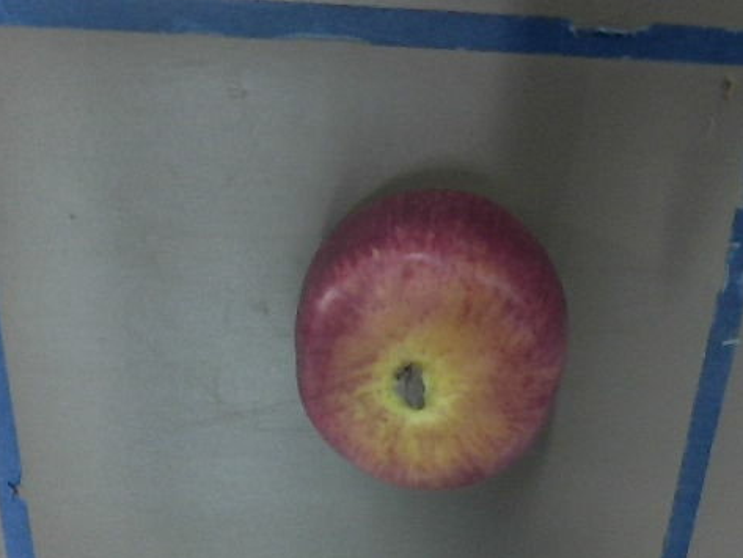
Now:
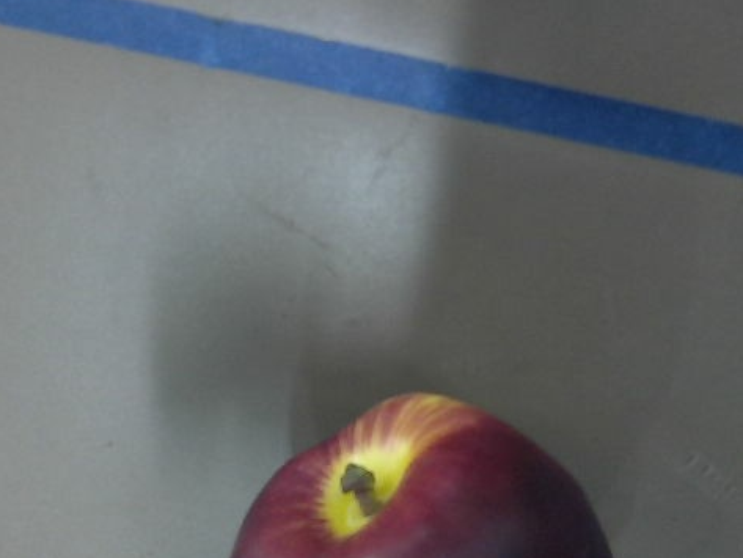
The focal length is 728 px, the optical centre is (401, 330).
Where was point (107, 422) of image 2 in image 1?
out of view
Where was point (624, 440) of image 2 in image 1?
out of view
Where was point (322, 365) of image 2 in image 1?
out of view
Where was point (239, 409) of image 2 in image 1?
out of view
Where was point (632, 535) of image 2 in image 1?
out of view
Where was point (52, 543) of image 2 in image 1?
out of view
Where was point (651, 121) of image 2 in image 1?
out of view
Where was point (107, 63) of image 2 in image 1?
out of view
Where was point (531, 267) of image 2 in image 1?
out of view
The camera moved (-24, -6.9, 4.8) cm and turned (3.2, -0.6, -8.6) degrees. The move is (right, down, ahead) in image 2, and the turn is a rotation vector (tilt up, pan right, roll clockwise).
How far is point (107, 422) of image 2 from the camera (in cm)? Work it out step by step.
In image 1: out of view, so can't triangulate
Depth ~ 17.7 cm
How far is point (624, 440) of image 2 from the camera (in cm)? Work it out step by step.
In image 1: out of view, so can't triangulate
Depth ~ 17.5 cm
